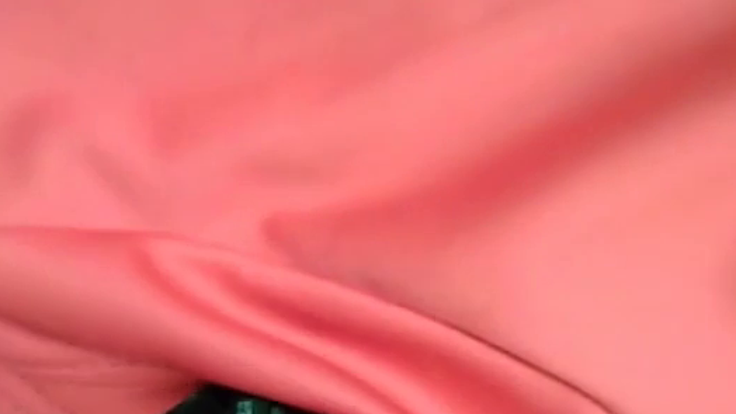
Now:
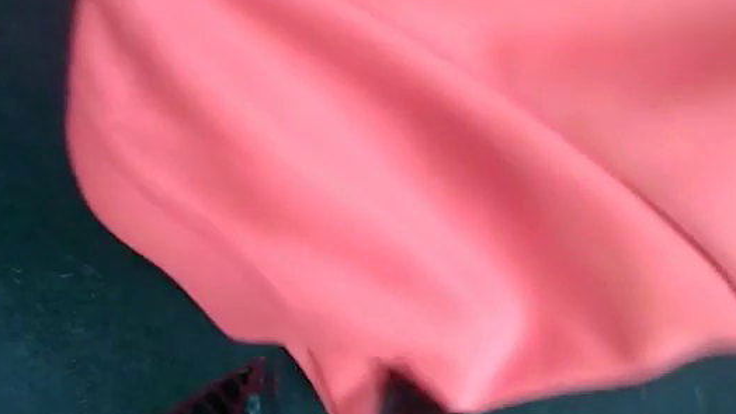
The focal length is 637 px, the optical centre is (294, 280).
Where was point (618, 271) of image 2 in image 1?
[517, 410]
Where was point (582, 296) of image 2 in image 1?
out of view
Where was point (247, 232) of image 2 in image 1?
out of view
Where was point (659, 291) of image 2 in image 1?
out of view
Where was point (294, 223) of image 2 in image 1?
out of view
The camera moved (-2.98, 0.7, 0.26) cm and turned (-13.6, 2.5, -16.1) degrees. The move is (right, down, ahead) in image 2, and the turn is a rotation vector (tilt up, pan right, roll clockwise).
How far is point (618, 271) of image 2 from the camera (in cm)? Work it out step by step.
Match in image 1: (517, 410)
Lens distortion: small
With the camera's turn undone = (517, 410) rotated by (13.6, -2.5, 16.1) degrees = (458, 309)
Disparity in x = 458 − 618 = -160 px
Pixels from centre = 458 − 294 = 164 px
Depth = (focal length × move right − pixels from centre × move ahead) ÷ disparity = (637 × (-2.98) − 164 × 0.26) ÷ (-160) = (-1898.26 − 42.64) ÷ (-160) = -1940.9 ÷ (-160) = 12.1 cm
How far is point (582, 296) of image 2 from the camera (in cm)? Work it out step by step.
Match in image 1: out of view, so can't triangulate
Depth by eye ≈ 12.8 cm
